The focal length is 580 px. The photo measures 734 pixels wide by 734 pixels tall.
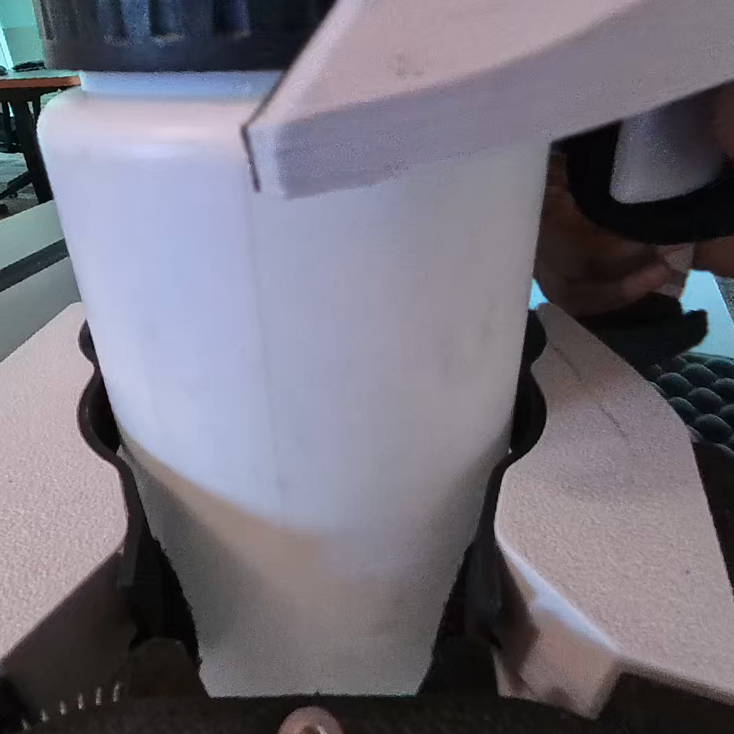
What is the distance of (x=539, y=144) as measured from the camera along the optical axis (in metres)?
0.07

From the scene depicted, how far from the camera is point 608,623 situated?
66 millimetres

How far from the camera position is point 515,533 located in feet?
0.25

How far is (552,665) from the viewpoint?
0.229ft

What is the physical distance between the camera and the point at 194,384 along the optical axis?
72 mm

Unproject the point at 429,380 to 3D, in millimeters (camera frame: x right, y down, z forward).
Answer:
(7, 1, 75)

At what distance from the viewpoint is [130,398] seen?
81 millimetres

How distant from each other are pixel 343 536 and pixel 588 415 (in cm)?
4.2

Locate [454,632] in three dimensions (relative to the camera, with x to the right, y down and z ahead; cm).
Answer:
(1.4, 4.5, 10.4)

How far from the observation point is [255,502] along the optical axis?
0.264 feet

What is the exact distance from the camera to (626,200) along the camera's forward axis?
9.1 centimetres

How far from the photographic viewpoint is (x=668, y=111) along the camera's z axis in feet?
0.28

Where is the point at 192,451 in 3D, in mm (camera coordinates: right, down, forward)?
(-24, 11, 79)
